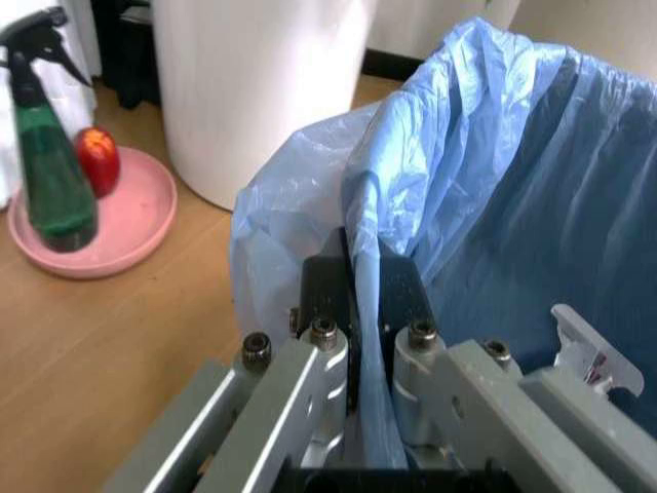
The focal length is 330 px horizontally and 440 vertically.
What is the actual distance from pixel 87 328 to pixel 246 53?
334mm

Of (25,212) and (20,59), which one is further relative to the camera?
(25,212)

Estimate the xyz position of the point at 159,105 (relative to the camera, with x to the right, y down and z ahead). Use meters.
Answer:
(-0.347, -0.223, 0.694)

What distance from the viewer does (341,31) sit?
1.455ft

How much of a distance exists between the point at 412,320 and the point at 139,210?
1.758 feet

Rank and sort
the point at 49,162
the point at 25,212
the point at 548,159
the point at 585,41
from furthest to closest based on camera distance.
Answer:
the point at 585,41
the point at 25,212
the point at 49,162
the point at 548,159

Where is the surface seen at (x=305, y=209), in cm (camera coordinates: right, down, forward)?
(-1.0, -1.4, 15.7)

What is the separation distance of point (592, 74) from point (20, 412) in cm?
53.4

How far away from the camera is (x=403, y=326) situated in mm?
89

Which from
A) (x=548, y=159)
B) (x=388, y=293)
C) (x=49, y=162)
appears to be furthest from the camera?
(x=49, y=162)

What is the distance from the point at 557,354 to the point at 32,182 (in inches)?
21.63

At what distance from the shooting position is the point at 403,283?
0.331ft

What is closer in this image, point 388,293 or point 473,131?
point 388,293

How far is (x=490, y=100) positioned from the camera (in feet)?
0.48

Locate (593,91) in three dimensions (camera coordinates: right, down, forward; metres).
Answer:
(0.128, -0.056, 0.159)

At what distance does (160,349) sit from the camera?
431 millimetres

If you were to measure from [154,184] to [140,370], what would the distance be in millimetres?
244

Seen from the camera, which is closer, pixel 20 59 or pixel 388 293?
pixel 388 293

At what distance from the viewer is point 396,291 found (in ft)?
0.32

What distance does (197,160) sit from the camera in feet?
1.81

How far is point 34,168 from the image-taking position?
1.296 ft

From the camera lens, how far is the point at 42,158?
0.39 m

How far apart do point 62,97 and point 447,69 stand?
53.4 centimetres
